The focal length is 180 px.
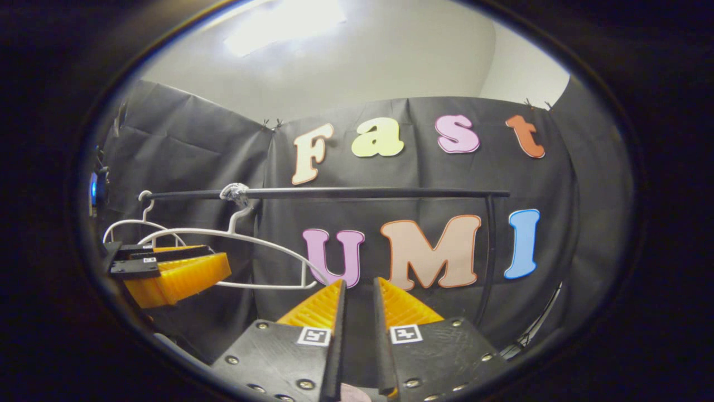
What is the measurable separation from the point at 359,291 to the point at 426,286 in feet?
0.824

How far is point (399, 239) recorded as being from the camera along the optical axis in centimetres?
58.3

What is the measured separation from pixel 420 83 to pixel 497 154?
2.205 ft

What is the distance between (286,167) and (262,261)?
0.594m

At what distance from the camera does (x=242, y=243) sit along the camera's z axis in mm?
761

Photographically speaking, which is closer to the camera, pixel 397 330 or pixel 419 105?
pixel 397 330

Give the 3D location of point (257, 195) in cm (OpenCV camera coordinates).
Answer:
(-16.2, -1.9, 25.4)

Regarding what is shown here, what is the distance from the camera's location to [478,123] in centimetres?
61.3

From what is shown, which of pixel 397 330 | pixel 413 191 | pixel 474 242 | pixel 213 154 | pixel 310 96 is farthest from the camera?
pixel 310 96

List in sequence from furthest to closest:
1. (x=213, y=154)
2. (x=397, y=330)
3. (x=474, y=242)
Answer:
(x=213, y=154) → (x=474, y=242) → (x=397, y=330)

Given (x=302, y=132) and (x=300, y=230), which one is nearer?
(x=300, y=230)

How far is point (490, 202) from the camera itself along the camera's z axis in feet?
0.843

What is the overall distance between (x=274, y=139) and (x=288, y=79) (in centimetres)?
51.0

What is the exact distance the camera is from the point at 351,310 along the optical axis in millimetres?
595

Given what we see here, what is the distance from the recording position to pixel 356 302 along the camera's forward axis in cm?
60.0

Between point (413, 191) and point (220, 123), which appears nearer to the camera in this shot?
point (413, 191)

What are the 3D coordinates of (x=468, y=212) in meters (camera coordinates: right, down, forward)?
(0.381, 0.027, 0.534)

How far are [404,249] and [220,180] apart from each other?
91.3 centimetres

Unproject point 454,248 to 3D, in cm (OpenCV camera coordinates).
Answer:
(32.4, 16.4, 52.0)

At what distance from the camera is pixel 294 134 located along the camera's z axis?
0.990 meters

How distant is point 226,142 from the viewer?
0.720m

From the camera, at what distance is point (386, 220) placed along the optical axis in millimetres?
641

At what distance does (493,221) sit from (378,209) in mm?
447
